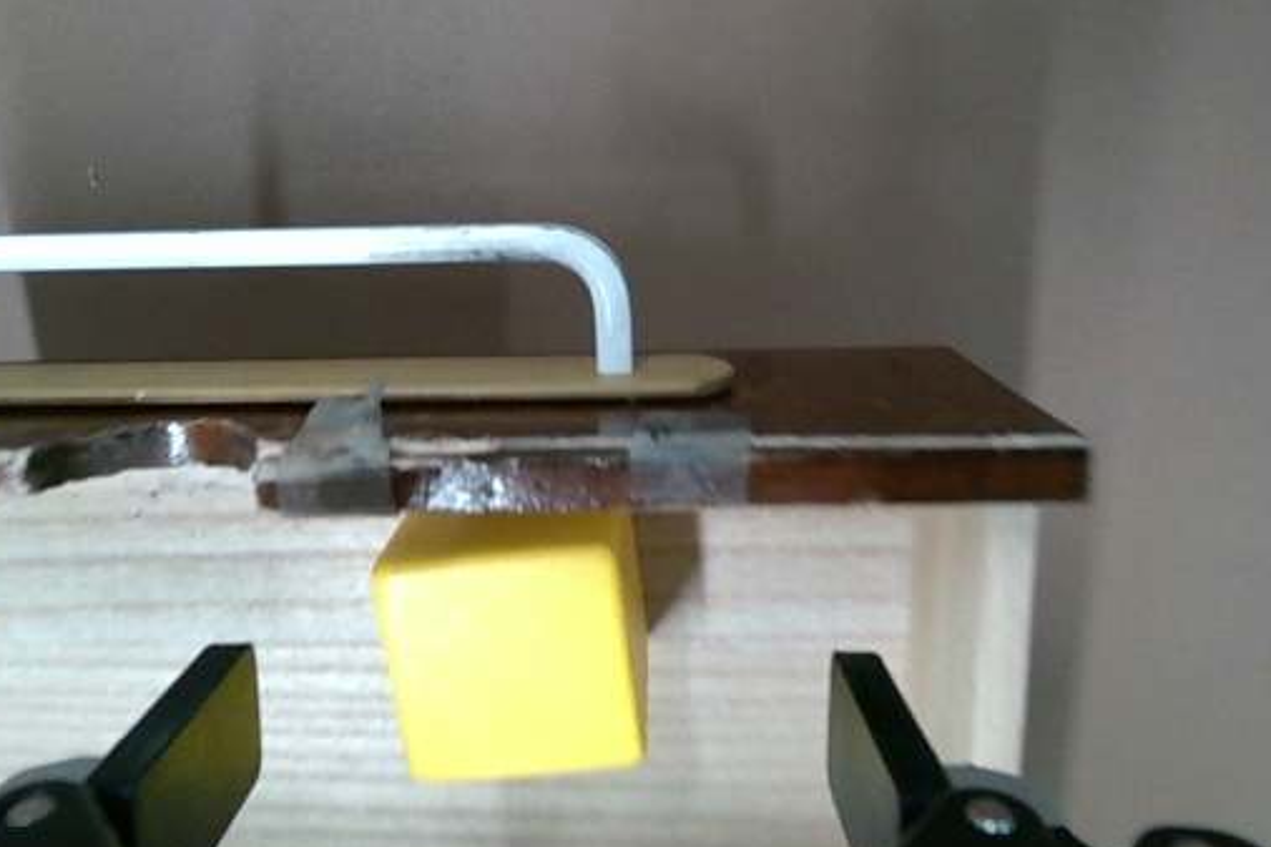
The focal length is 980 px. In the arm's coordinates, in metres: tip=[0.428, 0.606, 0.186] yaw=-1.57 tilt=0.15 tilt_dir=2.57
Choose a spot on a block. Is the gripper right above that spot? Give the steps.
Block: pixel (511, 644)
Spot straight below the gripper: (569, 600)
Gap right in the image ≈ -0.012 m
Gap up in the image ≈ -0.010 m
Image right, in the arm's axes = (cos(yaw), sin(yaw)) = (cos(-1.57), sin(-1.57)) = (0.001, -1.000)
Image up, in the arm's axes = (-sin(yaw), cos(yaw)) = (1.000, 0.001)
Move = gap right × image right + gap up × image up = -0.012 × (0.001, -1.000) + (-0.010) × (1.000, 0.001) = (-0.010, 0.012) m
New position = tip + move = (0.428, 0.606) + (-0.010, 0.012) = (0.418, 0.618) m
Length of the move = √((-0.010)² + 0.012²) = 0.016 m
Lined up (within 0.02 m)? 0.016 < 0.02, so yes
